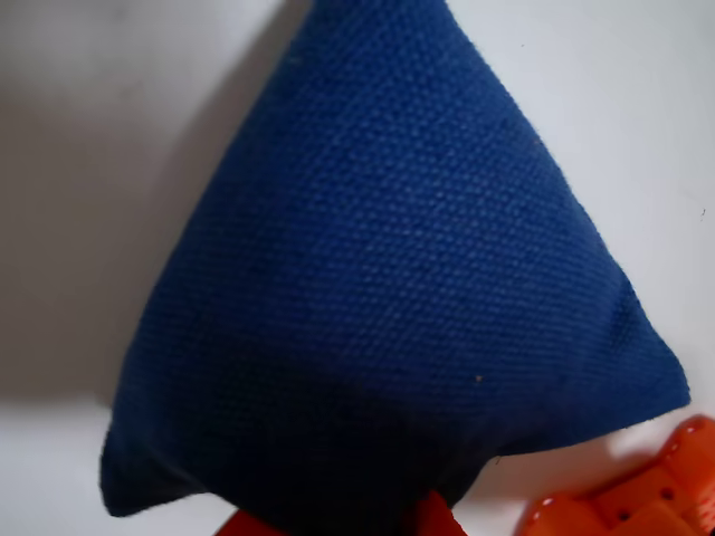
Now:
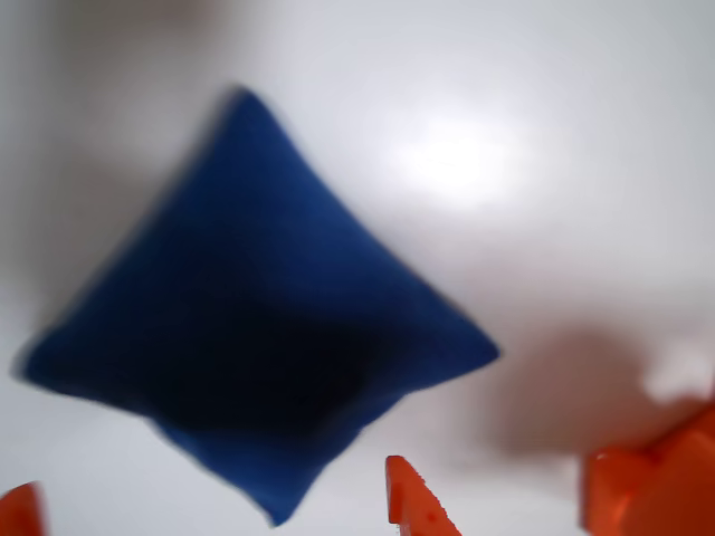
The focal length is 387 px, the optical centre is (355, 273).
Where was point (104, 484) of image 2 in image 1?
out of view
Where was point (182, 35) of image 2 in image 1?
out of view
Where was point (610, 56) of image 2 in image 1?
out of view
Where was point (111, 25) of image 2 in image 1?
out of view
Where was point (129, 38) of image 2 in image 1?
out of view
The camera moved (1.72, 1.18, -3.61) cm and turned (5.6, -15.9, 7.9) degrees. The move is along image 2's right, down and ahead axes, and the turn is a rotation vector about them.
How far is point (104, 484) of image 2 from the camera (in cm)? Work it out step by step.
Same point in image 1: out of view, so can't triangulate
Depth by eye ≈ 13.6 cm
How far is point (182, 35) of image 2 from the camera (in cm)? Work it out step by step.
Same point in image 1: out of view, so can't triangulate
Depth by eye ≈ 8.9 cm
